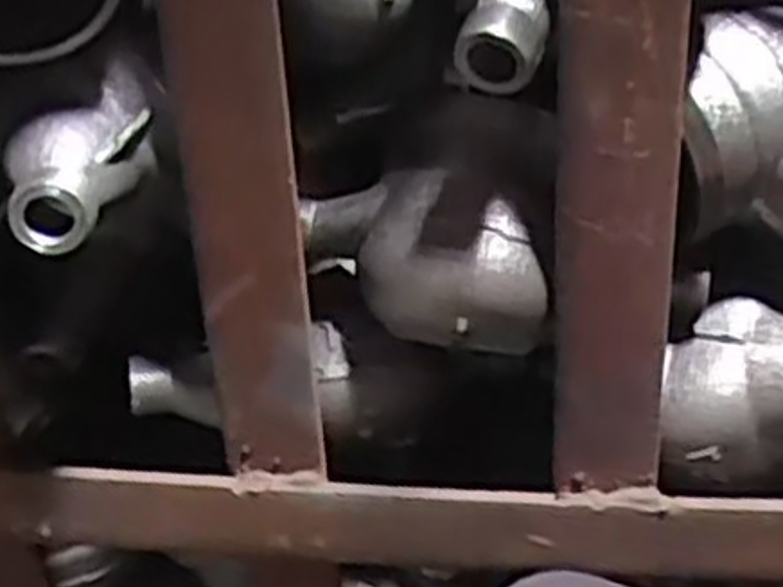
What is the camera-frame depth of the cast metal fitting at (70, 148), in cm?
39.9
